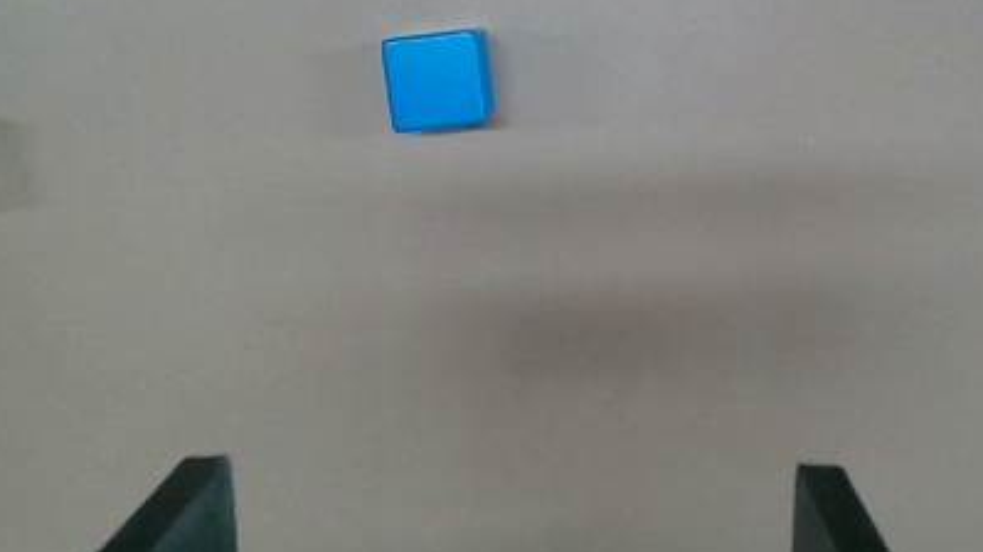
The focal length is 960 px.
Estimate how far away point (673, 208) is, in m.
0.56
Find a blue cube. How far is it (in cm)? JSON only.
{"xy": [439, 72], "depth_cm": 50.3}
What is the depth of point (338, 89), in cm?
55.1
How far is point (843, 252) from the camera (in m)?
0.56
